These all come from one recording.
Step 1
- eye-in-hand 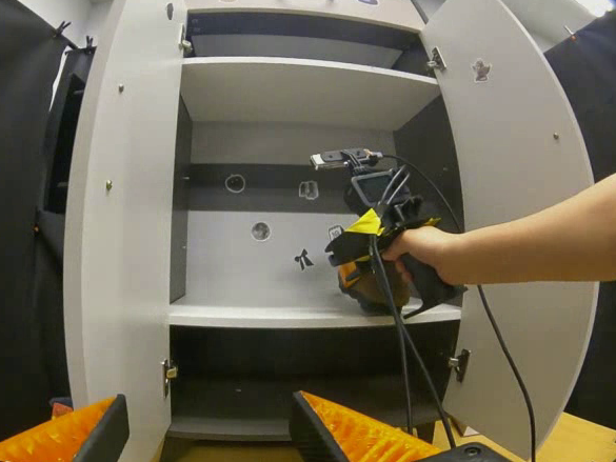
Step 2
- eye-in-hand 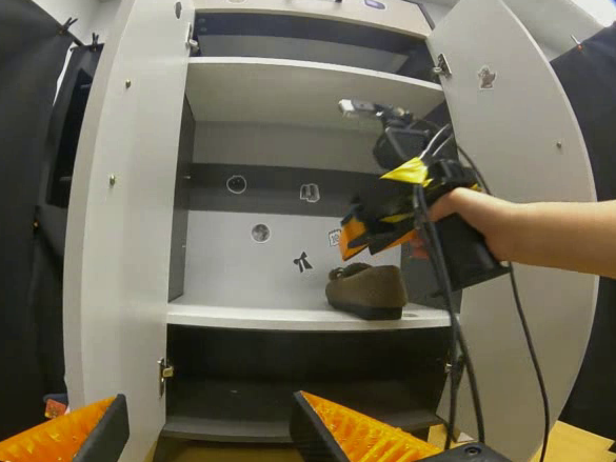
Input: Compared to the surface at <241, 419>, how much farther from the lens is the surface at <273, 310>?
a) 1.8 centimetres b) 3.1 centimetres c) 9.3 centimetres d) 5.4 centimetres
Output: c
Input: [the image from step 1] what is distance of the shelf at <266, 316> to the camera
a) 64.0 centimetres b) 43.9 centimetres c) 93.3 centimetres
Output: b
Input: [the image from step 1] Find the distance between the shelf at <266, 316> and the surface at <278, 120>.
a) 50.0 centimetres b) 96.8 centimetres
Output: a
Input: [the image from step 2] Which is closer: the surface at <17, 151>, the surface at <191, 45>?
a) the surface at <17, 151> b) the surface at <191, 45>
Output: b
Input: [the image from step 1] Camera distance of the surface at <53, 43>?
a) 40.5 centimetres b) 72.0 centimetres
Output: b
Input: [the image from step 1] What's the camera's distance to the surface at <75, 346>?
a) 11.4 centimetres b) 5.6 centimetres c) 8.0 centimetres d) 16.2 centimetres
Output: d
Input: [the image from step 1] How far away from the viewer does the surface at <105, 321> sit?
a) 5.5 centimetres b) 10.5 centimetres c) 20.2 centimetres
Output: c
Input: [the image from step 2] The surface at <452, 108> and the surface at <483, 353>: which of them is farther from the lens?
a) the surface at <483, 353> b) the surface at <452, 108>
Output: b
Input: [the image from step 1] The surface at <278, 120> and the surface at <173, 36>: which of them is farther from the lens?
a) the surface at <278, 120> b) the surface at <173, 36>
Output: a
